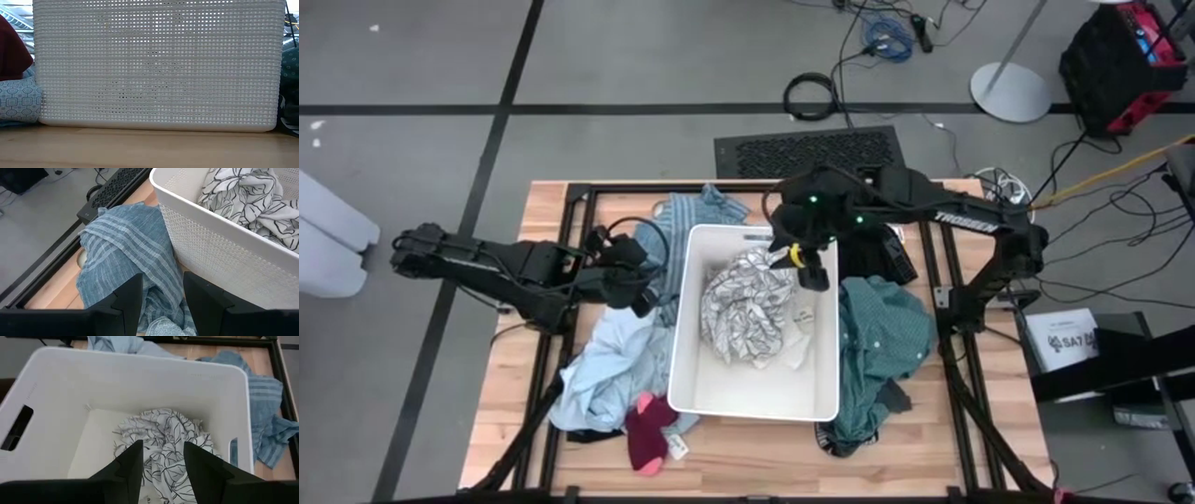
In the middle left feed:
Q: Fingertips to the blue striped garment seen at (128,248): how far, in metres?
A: The fingertips are 0.147 metres from the blue striped garment seen at (128,248).
